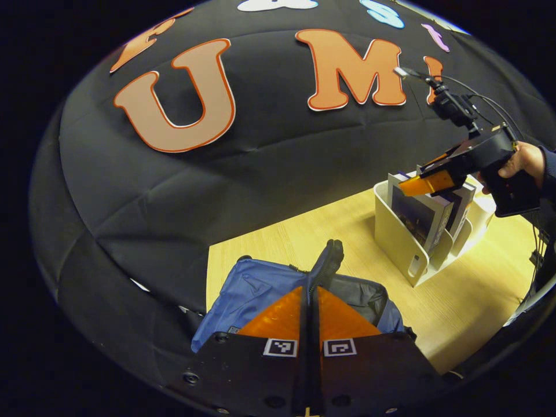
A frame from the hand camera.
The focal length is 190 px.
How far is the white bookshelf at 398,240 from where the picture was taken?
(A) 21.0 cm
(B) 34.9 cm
B
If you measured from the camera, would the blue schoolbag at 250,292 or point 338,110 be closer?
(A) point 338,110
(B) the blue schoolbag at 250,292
B
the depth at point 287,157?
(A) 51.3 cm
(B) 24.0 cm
A
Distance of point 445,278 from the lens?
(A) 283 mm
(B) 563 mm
A
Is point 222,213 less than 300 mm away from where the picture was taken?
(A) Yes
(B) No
B
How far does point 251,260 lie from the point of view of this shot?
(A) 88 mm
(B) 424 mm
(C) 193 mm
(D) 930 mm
B
